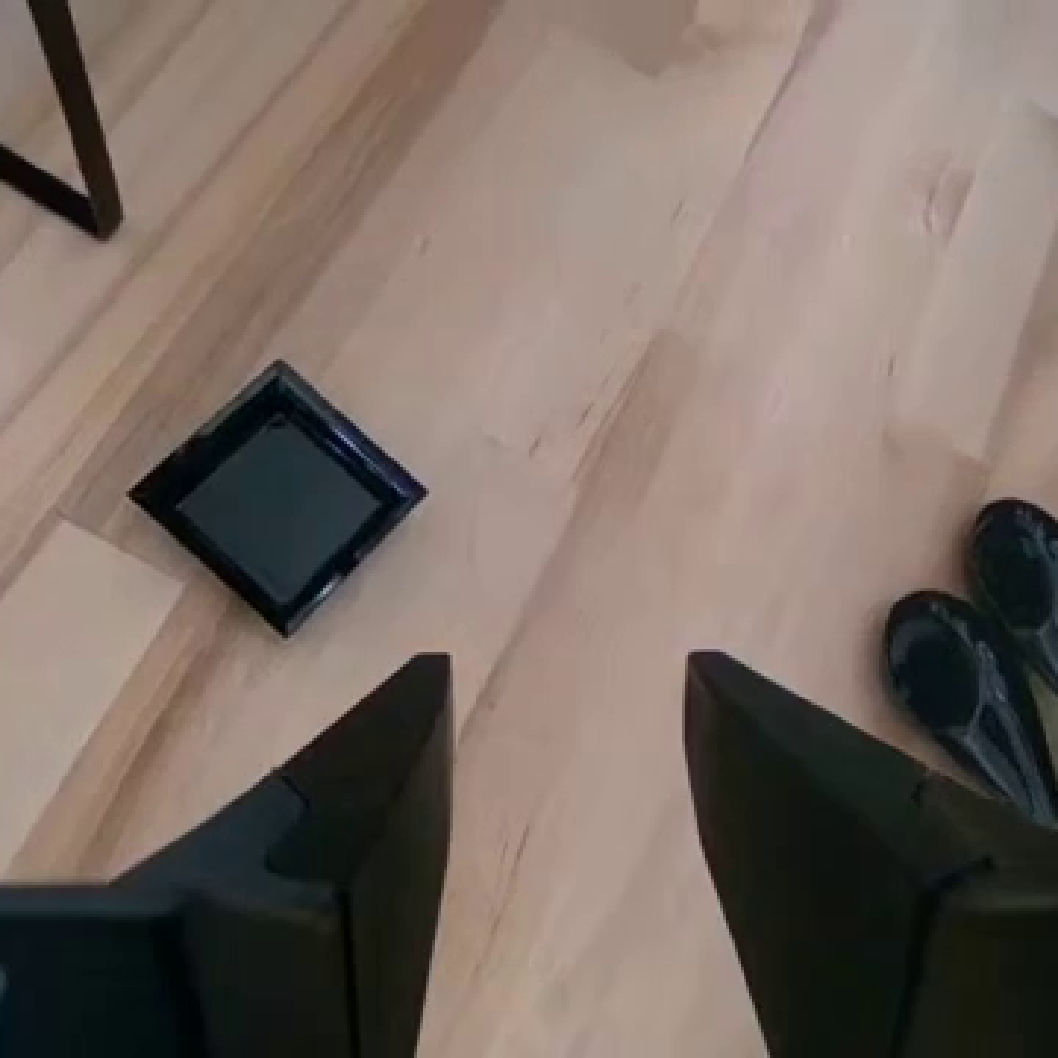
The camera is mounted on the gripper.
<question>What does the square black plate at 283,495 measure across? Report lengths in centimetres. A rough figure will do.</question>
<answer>6</answer>
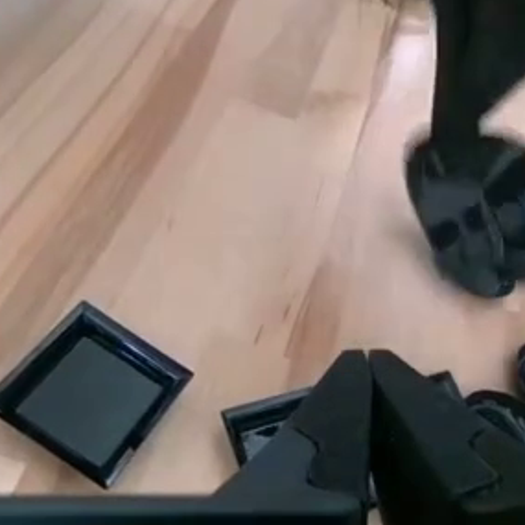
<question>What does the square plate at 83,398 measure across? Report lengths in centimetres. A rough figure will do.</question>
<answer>6</answer>
